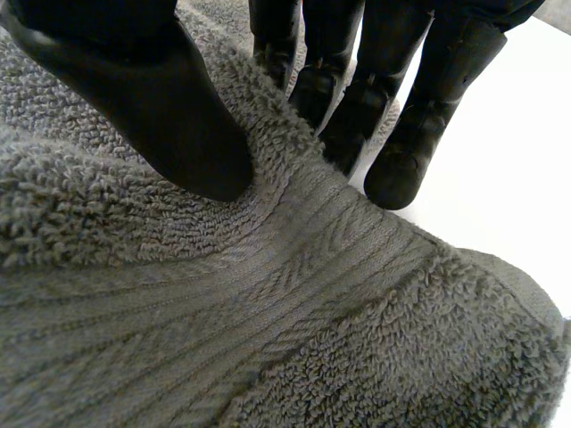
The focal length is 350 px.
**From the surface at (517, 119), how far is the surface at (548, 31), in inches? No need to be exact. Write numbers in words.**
Eleven inches

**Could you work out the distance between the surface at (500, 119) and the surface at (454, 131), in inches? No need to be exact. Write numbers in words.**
Two inches

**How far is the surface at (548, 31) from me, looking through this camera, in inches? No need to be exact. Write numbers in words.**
Eighteen inches

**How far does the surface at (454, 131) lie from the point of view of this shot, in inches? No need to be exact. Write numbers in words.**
Ten inches

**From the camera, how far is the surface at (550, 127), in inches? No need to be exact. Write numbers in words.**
Eleven inches

